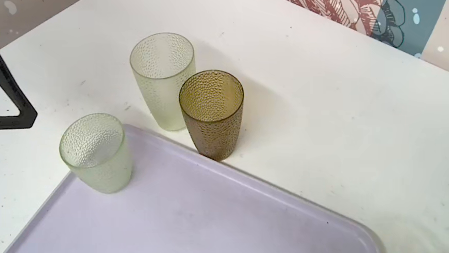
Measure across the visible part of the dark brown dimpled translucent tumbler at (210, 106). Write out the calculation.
Actual size ≈ 10.1 cm
Endpoints: (206, 155), (213, 70)
Size in the image = √((213 - 206)² + (155 - 70)²) = 85 px
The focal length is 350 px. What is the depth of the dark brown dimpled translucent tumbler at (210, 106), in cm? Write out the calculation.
Distance = focal length · actual size / size in the image = 350 · 10.1 / 85 = 41.6 cm
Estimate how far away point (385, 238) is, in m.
0.400
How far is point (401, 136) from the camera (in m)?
0.480
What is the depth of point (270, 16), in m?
0.645
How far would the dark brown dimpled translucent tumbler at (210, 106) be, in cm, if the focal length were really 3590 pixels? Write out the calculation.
Distance = focal length · actual size / size in the image = 3590 · 10.1 / 85 = 426.6 cm
